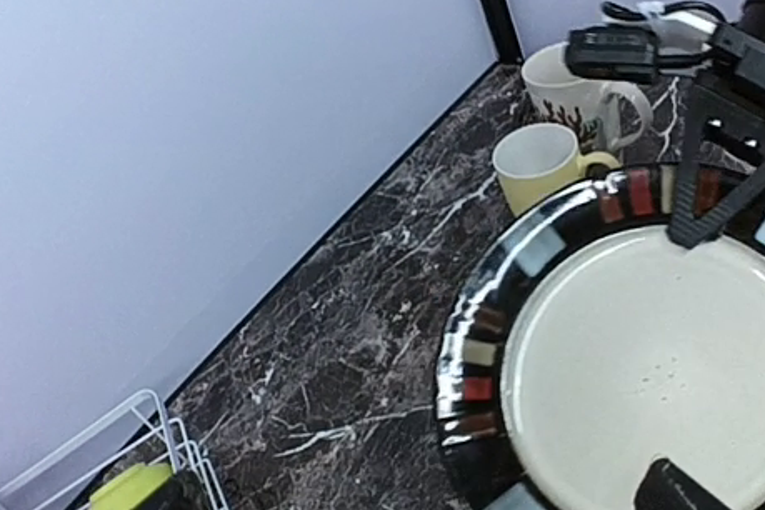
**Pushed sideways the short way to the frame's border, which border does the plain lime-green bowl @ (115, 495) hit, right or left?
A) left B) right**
A

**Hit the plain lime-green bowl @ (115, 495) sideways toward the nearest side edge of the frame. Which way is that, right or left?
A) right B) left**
B

